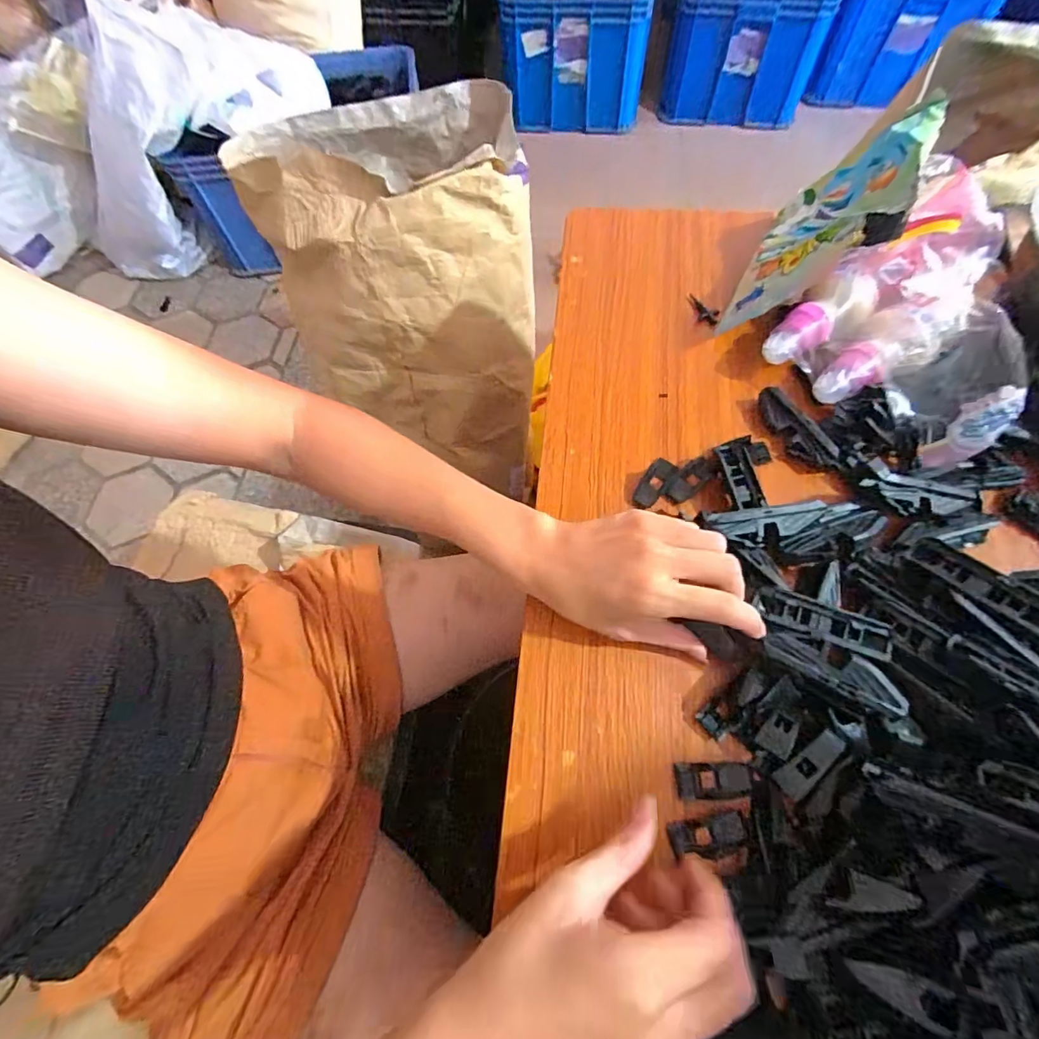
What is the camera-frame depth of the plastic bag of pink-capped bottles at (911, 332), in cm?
34.4
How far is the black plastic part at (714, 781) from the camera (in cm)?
27.8
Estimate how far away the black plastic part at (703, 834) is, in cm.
26.6
